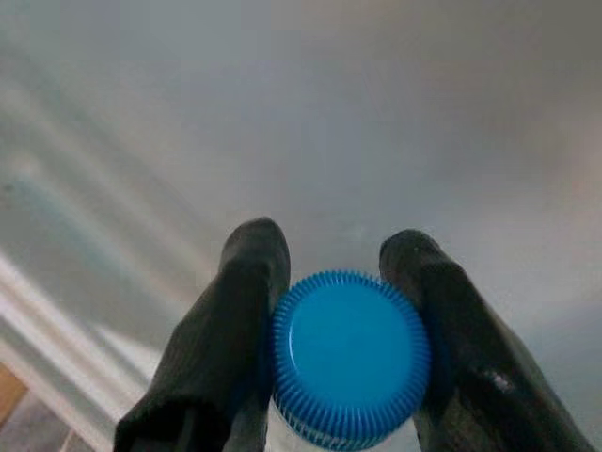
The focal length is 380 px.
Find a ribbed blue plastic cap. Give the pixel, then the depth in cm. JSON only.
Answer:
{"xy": [351, 357], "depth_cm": 6.5}

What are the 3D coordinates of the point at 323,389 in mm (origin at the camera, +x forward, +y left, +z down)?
(63, -4, 28)

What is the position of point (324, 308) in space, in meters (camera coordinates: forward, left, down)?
(0.069, -0.005, 0.016)

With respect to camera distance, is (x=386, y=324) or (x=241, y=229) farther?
(x=241, y=229)

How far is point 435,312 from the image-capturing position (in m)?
0.066

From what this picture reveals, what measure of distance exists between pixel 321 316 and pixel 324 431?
1.8 centimetres

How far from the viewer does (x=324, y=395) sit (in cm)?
6.2

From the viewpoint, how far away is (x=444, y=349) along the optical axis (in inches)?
2.39

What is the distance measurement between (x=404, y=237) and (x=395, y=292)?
0.027 metres

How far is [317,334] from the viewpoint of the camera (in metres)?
0.066

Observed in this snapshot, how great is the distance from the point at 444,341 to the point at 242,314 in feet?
0.108

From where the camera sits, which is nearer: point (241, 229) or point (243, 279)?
point (243, 279)

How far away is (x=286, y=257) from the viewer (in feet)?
0.302

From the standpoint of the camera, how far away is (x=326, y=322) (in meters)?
0.067

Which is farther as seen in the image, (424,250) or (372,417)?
(424,250)

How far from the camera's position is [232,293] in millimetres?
65

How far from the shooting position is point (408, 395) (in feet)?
0.206

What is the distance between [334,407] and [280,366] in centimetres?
1.1
